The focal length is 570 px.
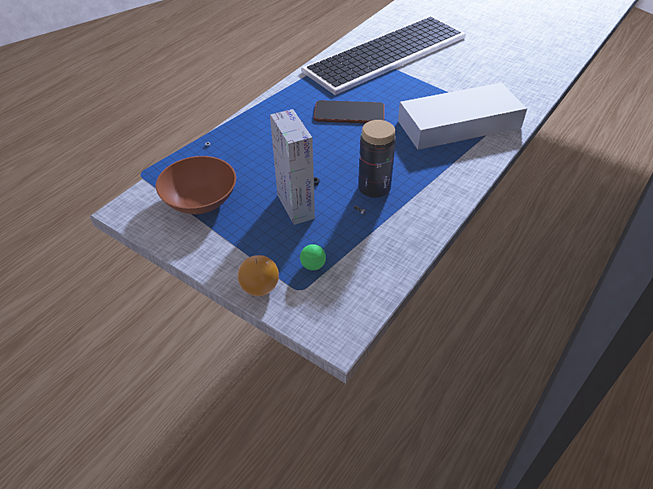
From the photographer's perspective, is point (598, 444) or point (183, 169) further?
point (598, 444)

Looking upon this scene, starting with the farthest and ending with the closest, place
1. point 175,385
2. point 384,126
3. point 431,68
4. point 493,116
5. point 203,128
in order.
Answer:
1. point 203,128
2. point 175,385
3. point 431,68
4. point 493,116
5. point 384,126

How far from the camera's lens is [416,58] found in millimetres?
1409

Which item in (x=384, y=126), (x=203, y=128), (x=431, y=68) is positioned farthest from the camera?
(x=203, y=128)

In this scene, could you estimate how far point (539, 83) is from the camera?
133.6 centimetres

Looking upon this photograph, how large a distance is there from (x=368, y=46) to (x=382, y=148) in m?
0.552

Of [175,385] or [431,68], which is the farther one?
[175,385]

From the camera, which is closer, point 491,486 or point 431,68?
point 431,68

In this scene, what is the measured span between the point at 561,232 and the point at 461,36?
3.614 feet

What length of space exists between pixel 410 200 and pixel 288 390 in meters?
0.956

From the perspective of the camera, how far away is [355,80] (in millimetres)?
1324

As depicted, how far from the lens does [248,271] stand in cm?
87.7

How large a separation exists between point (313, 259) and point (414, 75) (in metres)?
0.660

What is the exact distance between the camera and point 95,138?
270.1 cm

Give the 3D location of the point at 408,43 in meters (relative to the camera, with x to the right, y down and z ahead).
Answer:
(0.206, -0.506, 1.433)

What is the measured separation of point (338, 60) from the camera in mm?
1379

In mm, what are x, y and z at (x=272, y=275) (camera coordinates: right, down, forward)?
(-84, 47, 884)

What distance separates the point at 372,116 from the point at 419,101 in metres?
0.104

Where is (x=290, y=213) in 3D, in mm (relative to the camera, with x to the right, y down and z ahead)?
(-63, -56, 1015)

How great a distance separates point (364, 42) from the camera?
4.736 feet

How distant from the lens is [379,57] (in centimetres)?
138.8

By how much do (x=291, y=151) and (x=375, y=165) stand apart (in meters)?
0.175

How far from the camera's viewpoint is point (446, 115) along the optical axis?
1.166 metres
